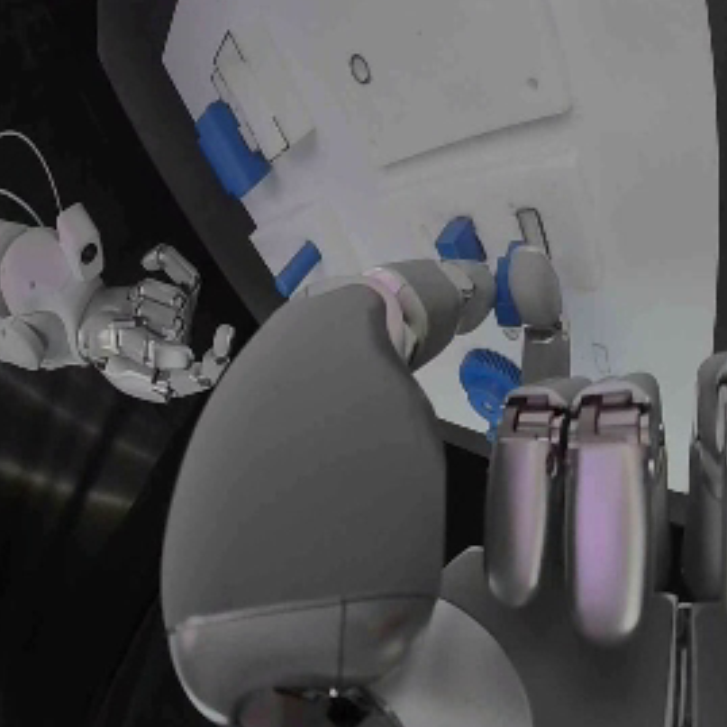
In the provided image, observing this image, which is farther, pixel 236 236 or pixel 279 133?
pixel 236 236

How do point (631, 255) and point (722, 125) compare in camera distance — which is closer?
point (722, 125)

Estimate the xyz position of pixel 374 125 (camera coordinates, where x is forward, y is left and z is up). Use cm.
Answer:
(16.6, -0.1, 9.2)

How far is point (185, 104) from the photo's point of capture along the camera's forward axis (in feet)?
1.023

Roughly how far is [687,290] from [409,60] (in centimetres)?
14.1

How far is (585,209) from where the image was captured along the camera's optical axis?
0.381 ft

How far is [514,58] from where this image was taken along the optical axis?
0.325 ft

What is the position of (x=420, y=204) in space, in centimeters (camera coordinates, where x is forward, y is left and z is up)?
(17.9, -2.7, 6.6)

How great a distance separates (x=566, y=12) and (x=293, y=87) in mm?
161

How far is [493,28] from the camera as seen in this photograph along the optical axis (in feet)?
0.319

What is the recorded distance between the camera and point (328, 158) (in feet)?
0.726

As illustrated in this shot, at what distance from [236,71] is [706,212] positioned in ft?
0.817

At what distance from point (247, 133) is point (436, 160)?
0.509 feet

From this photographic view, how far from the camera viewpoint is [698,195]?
0.084 m

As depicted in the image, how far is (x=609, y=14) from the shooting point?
74 millimetres

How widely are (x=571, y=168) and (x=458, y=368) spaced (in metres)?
0.178

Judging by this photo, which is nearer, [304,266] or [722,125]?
[722,125]

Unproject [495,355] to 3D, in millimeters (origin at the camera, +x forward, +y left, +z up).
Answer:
(227, -86, 4)

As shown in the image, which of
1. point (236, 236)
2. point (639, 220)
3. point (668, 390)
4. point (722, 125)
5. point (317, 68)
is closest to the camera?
point (722, 125)

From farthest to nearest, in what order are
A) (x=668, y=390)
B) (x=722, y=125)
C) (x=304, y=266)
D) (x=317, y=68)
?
(x=304, y=266) > (x=317, y=68) > (x=668, y=390) > (x=722, y=125)

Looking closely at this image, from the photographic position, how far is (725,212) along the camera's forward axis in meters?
0.080

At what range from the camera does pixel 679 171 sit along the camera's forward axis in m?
0.085
